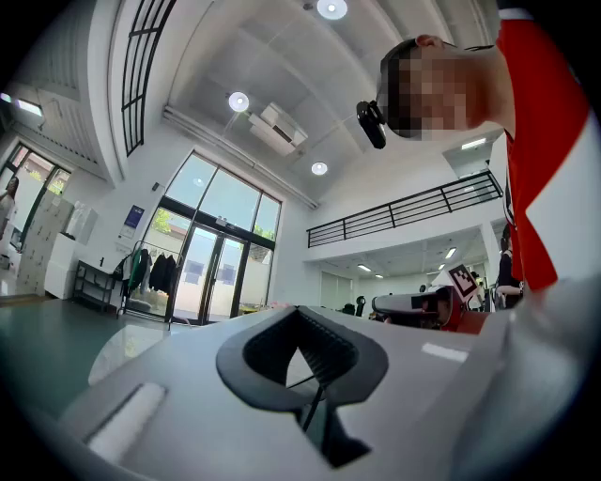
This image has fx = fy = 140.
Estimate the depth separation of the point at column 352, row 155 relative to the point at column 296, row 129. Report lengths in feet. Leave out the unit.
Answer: 3.9
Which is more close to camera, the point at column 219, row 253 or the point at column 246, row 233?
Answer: point at column 219, row 253
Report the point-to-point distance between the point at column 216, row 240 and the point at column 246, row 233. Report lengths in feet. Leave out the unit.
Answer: 2.9
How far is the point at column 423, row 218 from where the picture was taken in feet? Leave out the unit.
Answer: 9.6
